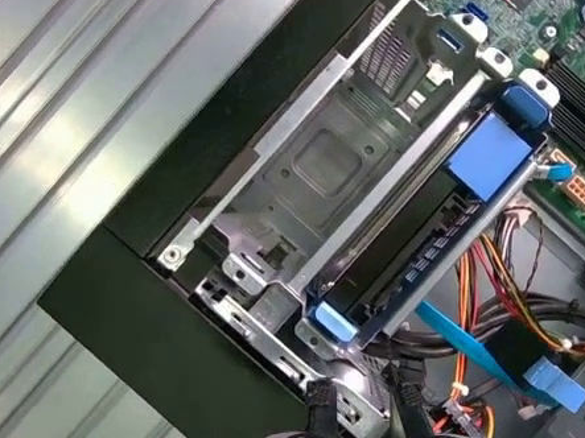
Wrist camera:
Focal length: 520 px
Is pixel (246, 137) or pixel (489, 5) the nearer one?
=> pixel (246, 137)
Camera-to-pixel (36, 321) range (millimetres)? Leave out the unit.
=> 364
distance camera the disk at (413, 247)
Give it in millimetres. Leave out the unit.
=> 193
For pixel (428, 83) and pixel (144, 182), whose distance to the camera is larger?
=> pixel (428, 83)
